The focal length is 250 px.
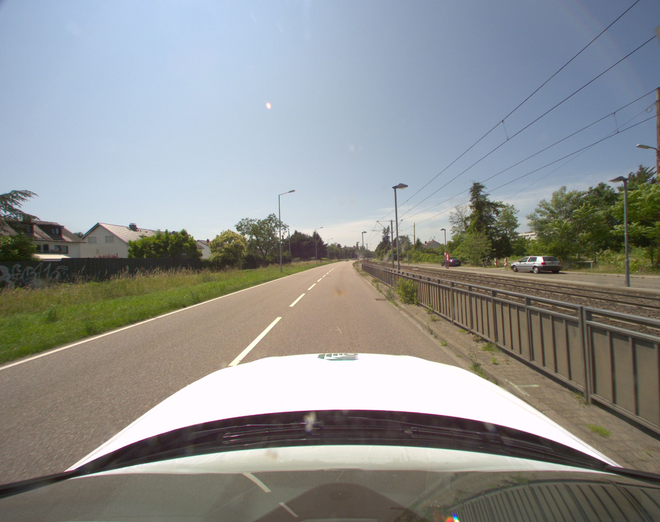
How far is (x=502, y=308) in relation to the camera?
3.67 m

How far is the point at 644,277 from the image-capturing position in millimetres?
13868

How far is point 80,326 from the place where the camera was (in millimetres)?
5931

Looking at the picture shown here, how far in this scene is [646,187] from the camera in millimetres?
15320

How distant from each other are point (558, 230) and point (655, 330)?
21.6m

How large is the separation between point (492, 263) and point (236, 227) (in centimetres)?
4035

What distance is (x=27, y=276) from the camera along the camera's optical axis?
14.3 metres

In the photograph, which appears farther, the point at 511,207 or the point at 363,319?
the point at 511,207

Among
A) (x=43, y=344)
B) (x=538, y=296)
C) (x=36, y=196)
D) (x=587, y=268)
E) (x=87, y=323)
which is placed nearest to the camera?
(x=538, y=296)

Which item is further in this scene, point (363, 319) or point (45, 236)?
point (45, 236)

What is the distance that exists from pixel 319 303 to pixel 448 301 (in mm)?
4203

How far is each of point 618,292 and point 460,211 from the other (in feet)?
186

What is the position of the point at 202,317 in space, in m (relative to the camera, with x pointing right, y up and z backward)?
(-3.58, -1.55, -6.67)

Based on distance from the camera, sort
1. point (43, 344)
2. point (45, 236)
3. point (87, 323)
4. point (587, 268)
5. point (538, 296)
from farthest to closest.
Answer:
point (45, 236) > point (587, 268) > point (87, 323) > point (43, 344) > point (538, 296)

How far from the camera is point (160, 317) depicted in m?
6.84

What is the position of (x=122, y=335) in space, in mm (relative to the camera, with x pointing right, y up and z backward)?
(-4533, -1590, -5269)

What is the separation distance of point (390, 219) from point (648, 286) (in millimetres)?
28936

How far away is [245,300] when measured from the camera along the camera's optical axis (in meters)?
9.37

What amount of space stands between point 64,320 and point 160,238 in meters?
35.6

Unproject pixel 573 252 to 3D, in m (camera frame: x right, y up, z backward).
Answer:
(20.39, 0.58, -21.09)

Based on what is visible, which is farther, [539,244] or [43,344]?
[539,244]

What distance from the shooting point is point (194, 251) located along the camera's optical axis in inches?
1479

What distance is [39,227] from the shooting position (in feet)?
135
